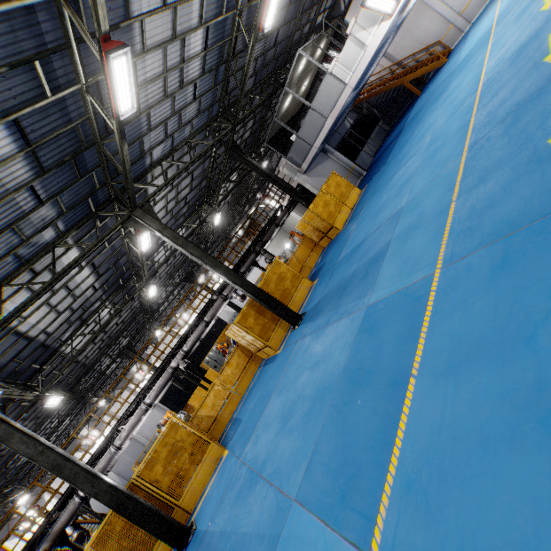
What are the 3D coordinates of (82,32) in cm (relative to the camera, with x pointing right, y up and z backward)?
(-420, 529, -613)

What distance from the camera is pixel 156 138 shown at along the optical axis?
1179cm

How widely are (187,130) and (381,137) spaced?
18.0 meters

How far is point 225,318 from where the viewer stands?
138 feet

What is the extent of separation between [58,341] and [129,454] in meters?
25.0

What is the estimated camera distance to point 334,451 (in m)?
4.46

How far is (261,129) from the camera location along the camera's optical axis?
2350cm

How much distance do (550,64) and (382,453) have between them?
8077mm

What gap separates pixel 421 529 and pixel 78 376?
24.6 meters

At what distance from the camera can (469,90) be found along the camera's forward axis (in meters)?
9.84

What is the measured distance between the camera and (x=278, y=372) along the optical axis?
10.1 m

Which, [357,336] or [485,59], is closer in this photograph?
[357,336]

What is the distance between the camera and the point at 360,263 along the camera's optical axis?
9.12 metres

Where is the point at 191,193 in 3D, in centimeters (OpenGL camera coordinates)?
(-559, 544, -1882)

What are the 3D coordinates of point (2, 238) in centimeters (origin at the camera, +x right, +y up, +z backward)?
(-784, 108, -818)

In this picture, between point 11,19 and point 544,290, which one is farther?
point 11,19

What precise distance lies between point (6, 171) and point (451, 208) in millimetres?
10508

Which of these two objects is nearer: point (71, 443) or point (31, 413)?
point (31, 413)

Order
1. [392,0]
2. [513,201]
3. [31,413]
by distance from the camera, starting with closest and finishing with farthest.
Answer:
1. [513,201]
2. [392,0]
3. [31,413]

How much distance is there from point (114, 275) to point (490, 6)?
2701cm

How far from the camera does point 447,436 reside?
292 centimetres

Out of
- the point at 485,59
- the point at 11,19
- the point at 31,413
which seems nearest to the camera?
the point at 11,19

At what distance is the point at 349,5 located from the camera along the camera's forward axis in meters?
20.9
